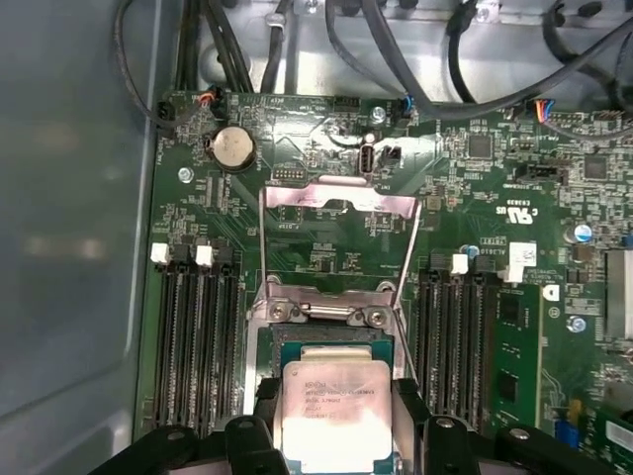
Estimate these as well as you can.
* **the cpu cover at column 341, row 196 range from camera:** 5.8 in
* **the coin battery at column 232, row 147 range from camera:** 7.5 in
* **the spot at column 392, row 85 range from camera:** 8.3 in
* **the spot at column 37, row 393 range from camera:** 4.9 in
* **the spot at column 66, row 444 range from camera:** 5.6 in
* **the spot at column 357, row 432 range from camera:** 6.1 in
